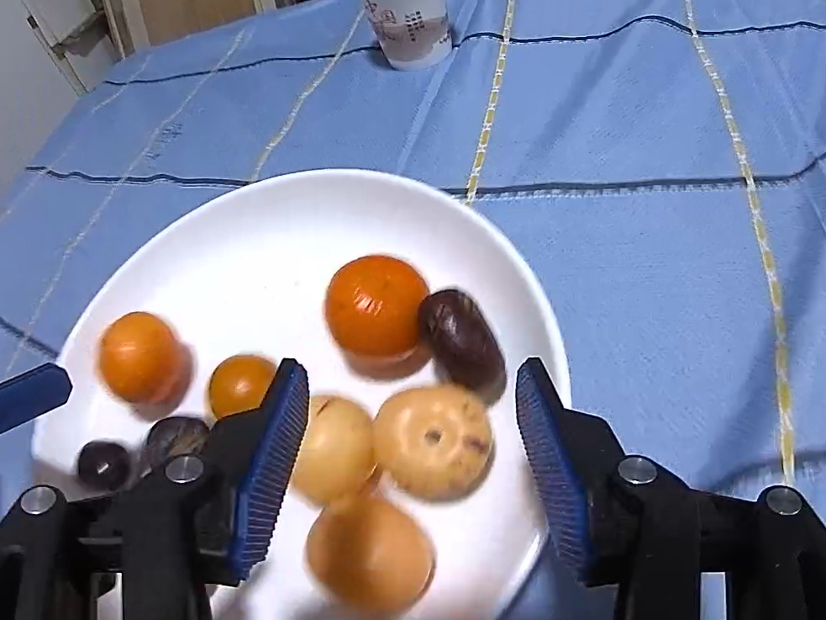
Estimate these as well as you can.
What is the longest measurement of the dark fruit? Around 3.9 centimeters.
How far does the camera sit from the dark fruit? Around 17.5 centimeters.
Please work out how wide the dark fruit is. Around 2.2 centimeters.
Give the depth of the orange relative to the camera. Around 19.7 centimeters.
